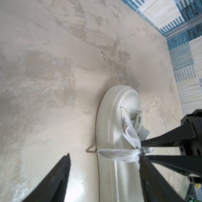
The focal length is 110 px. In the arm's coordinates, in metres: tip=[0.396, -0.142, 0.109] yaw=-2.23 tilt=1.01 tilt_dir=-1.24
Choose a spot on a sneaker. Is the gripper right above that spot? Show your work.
Sneaker: at (107, 125)
Spot straight below the gripper: (59, 153)
Gap right in the picture ≈ 0.065 m
Gap up in the picture ≈ 0.037 m
Picture right, in the arm's axes = (cos(yaw), sin(yaw)) = (cos(-2.23), sin(-2.23)) = (-0.612, -0.790)
Picture up, in the arm's axes = (-sin(yaw), cos(yaw)) = (0.790, -0.612)
Move = gap right · picture right + gap up · picture up = 0.065 · (-0.612, -0.790) + 0.037 · (0.790, -0.612) = (-0.011, -0.074) m
Target = tip + move = (0.396, -0.142) + (-0.011, -0.074) = (0.385, -0.216) m
Distance to move = √((-0.011)² + (-0.074)²) = 0.075 m
Lined up (within 0.02 m)? 0.075 ≥ 0.02, so no
